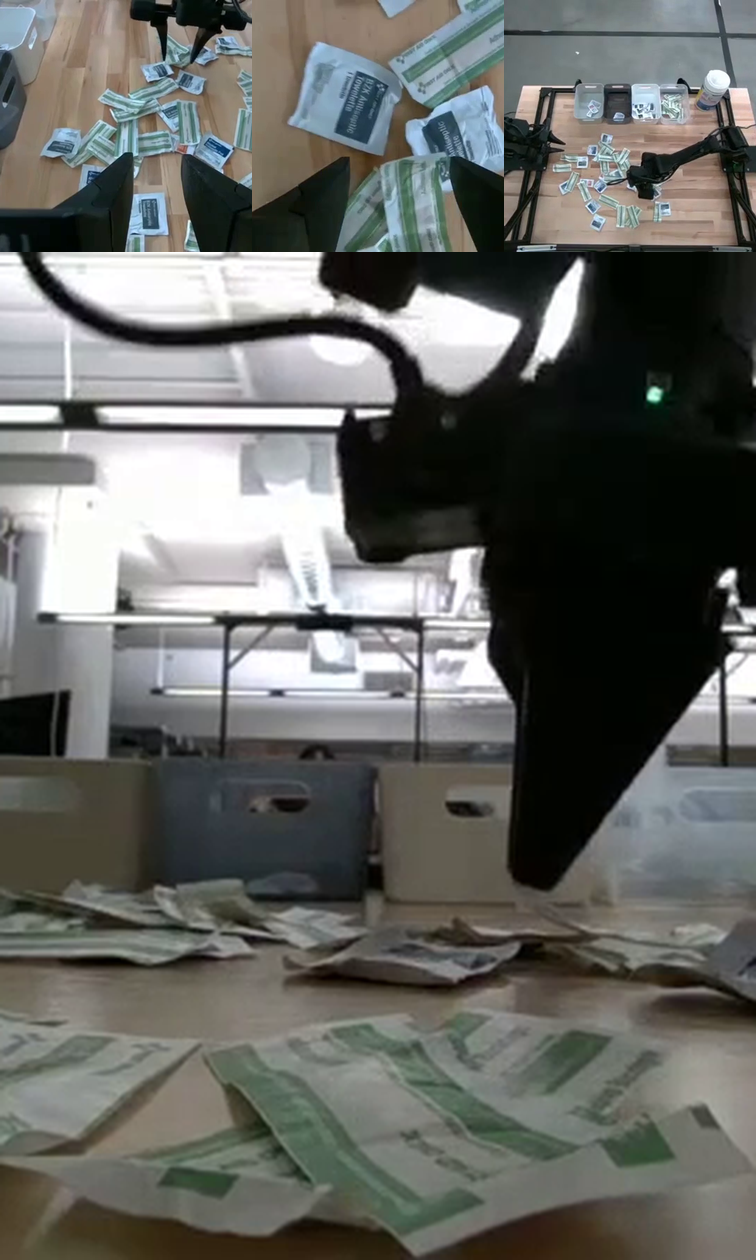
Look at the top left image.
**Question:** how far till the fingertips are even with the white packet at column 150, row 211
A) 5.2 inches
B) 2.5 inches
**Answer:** A

